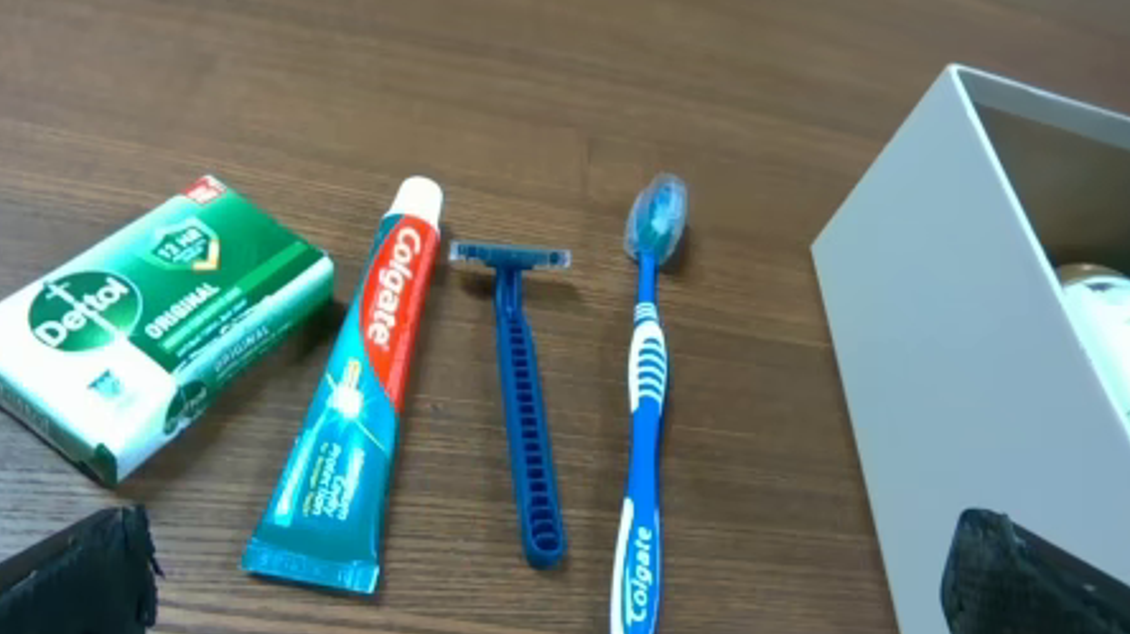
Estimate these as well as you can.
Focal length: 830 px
**Question:** Not the length, the width: how wide is the green soap carton at (103, 355) (m)? Leave out the unit.
**Answer:** 0.055

**Question:** Can you estimate how long the green soap carton at (103, 355) is (m)? Leave out the unit.
**Answer:** 0.085

